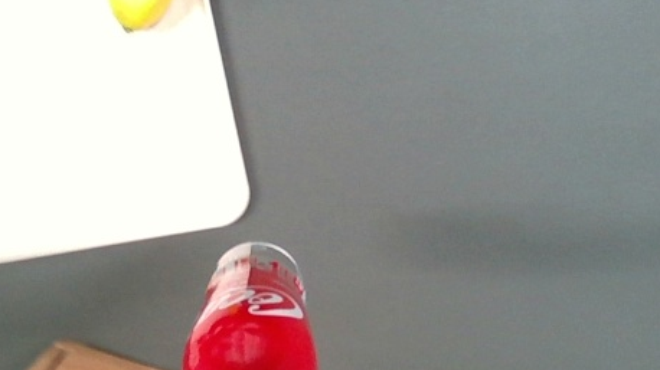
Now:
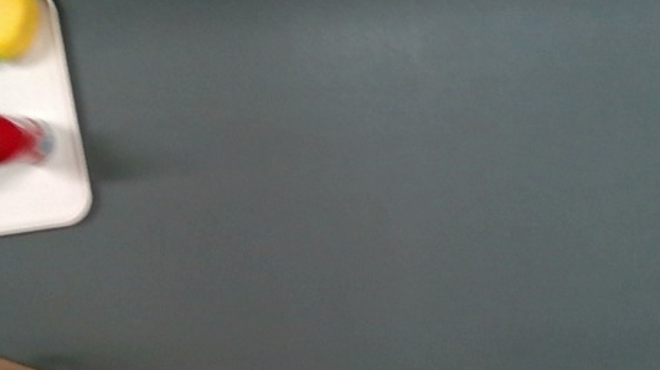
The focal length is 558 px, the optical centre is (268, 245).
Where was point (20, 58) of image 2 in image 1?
[160, 23]
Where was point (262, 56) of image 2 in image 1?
[471, 0]
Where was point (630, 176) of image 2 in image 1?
out of view
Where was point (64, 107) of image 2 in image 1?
[213, 82]
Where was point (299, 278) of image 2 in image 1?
[498, 279]
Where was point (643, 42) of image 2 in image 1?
out of view
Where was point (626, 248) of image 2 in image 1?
out of view
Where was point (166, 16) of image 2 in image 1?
out of view
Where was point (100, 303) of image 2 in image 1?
hidden
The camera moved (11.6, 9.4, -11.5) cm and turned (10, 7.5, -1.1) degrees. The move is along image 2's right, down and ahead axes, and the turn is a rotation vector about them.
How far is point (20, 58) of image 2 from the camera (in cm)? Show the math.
Match in image 1: (160, 23)
Lens distortion: small
With the camera's turn undone = (160, 23) rotated by (-10, -7.5, 1.1) degrees = (93, 122)
Disparity in x = 93 − 20 = 73 px
Pixels from centre = 93 − 268 = -175 px
Depth = (focal length × move right − pixels from centre × move ahead) / disparity = (558 × 11.6 − (-175) × (-11.5)) / 73 = (6472.8 − 2012.5) / 73 = 4460.3 / 73 = 61.1 cm
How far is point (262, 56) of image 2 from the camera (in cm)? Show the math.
Match in image 1: (471, 0)
Lens distortion: small
With the camera's turn undone = (471, 0) rotated by (-10, -7.5, 1.1) degrees = (386, 118)
Disparity in x = 386 − 262 = 124 px
Pixels from centre = 386 − 268 = 118 px
Depth = (focal length × move right − pixels from centre × move ahead) / disparity = (558 × 11.6 − 118 × (-11.5)) / 124 = (6472.8 − (-1357)) / 124 = 7829.8 / 124 = 63.1 cm
